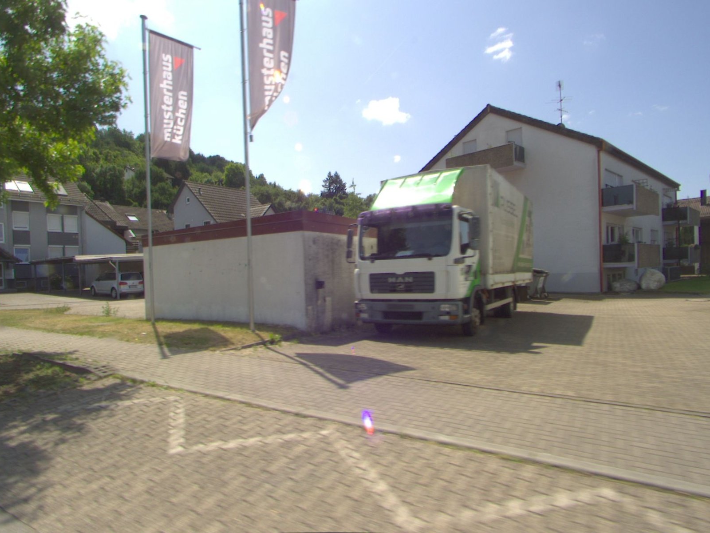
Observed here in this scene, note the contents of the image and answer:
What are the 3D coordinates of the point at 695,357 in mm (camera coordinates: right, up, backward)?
(5109, -1319, -6833)

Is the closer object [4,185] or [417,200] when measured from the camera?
[4,185]

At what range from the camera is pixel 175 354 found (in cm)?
678

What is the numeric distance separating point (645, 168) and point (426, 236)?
88.2 ft

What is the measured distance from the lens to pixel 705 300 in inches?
719

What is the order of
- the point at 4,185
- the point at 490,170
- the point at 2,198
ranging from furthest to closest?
the point at 490,170 > the point at 2,198 > the point at 4,185

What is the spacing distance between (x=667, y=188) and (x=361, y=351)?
36118 mm

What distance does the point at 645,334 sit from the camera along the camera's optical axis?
9398 mm

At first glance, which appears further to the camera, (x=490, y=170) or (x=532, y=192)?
(x=532, y=192)

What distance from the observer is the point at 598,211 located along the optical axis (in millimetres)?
22844

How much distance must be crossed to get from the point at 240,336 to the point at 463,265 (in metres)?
4.43

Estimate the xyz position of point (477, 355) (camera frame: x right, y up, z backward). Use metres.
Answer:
(1.90, -1.34, -6.91)

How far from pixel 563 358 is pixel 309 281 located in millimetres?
4994

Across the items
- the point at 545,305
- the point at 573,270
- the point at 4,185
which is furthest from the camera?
the point at 573,270

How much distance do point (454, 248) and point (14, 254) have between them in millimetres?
36455

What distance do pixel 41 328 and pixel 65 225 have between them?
108ft

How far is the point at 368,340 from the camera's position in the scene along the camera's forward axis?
8.87 m

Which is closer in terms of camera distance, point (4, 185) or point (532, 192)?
point (4, 185)

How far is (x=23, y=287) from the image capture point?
34.2m

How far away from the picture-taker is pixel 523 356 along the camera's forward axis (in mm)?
6795

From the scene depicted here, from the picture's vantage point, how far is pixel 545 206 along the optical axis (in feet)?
80.5

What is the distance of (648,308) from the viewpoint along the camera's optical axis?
15245 mm

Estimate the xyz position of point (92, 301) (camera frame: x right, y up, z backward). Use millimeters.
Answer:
(-14283, -1857, -22951)
